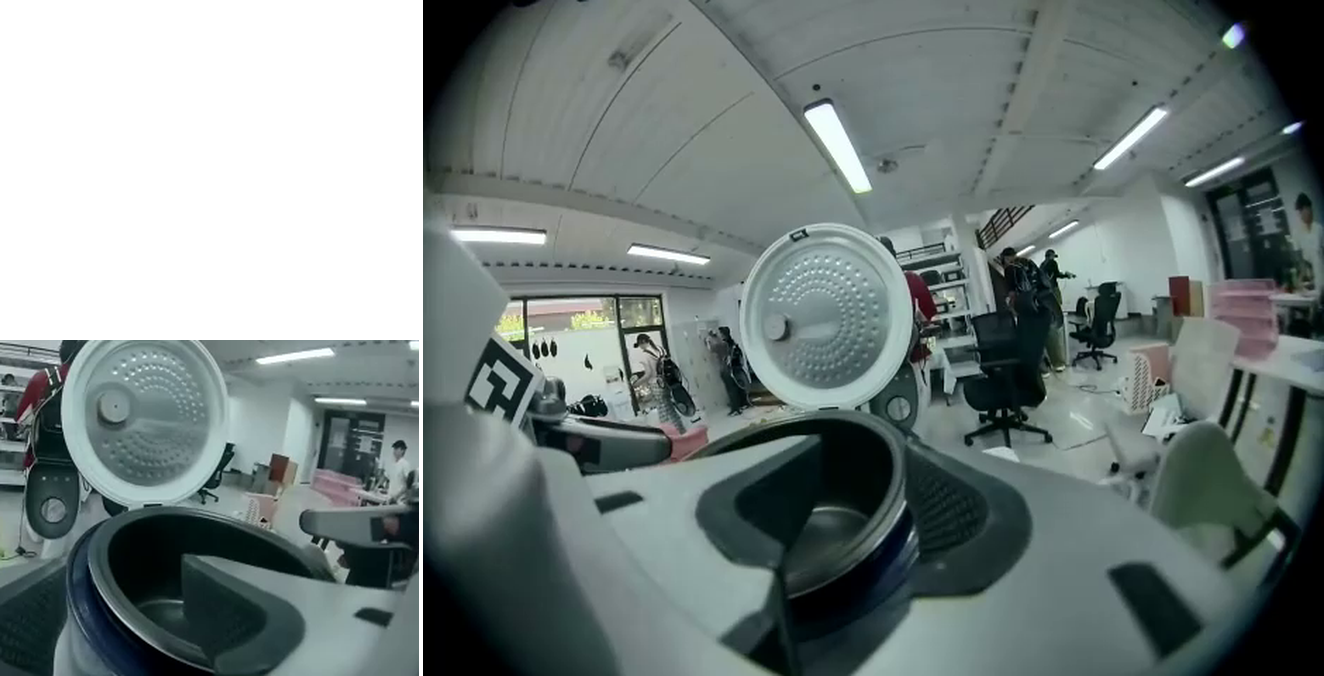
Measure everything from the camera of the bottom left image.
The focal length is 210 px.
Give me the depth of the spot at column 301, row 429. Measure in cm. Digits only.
546.5

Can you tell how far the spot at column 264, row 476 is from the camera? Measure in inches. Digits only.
206.4

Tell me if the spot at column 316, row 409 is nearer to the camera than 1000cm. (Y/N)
Y

